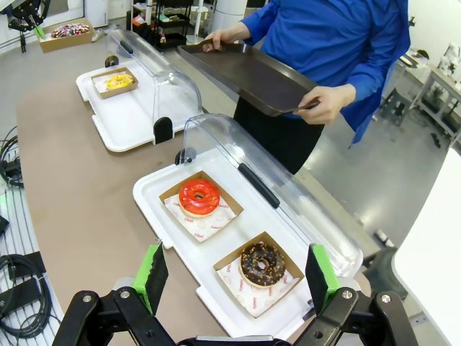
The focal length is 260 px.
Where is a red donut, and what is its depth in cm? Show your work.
Location: (199, 194)
Endpoints: (179, 198), (219, 198)
Size in the image = 219 - 179 = 40 px
Physical size ~ 8.7 cm
Distance from the camera = focal length * physical size / size in the image = 260 * 8.7 / 40 = 56.5 cm
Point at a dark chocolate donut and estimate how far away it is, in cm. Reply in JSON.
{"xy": [258, 254], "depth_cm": 50.7}
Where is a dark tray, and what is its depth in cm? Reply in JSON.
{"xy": [268, 83], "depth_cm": 64.3}
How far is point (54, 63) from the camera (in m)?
2.333
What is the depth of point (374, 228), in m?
1.840
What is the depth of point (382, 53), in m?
0.580
